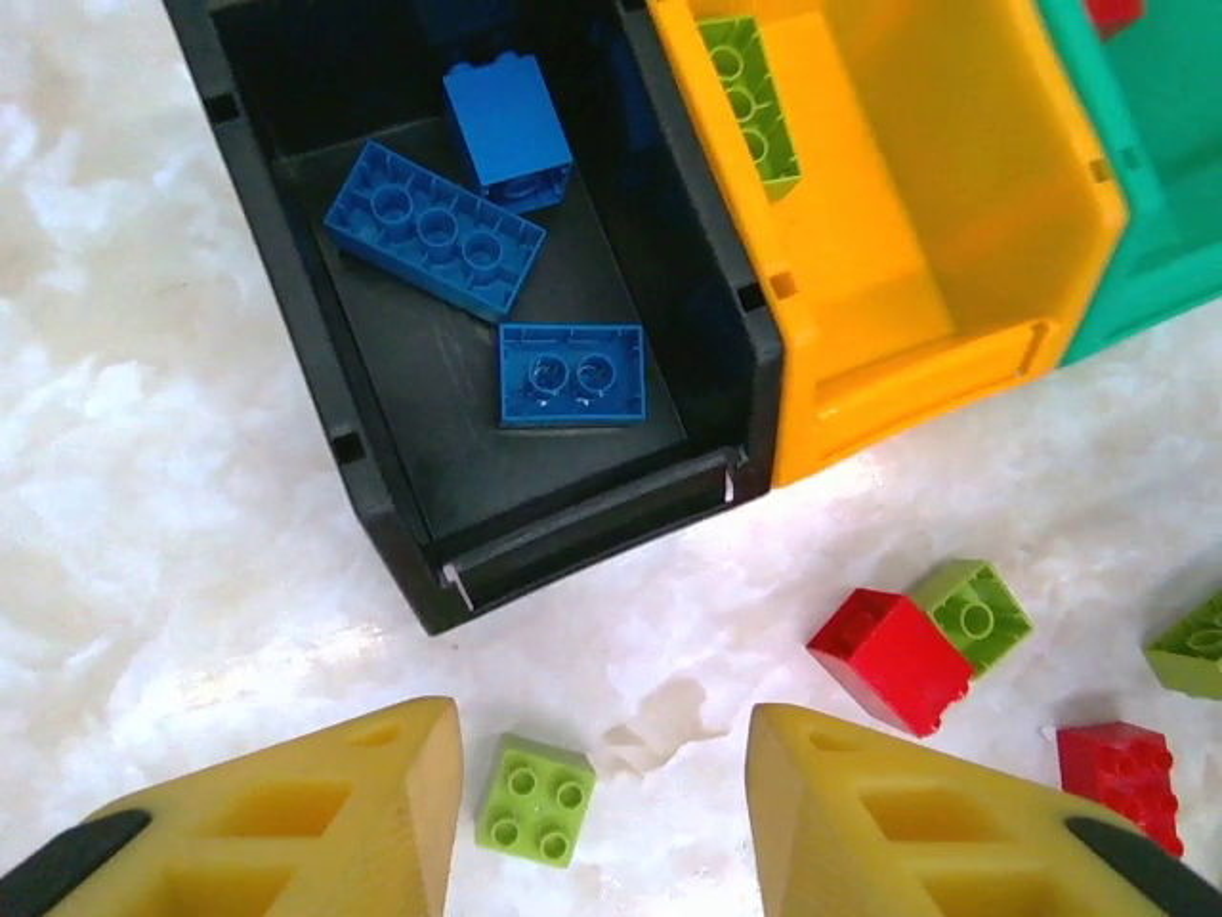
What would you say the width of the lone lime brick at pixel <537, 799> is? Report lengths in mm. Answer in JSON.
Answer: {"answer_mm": 33}
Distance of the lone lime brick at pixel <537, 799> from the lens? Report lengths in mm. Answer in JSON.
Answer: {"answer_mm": 239}
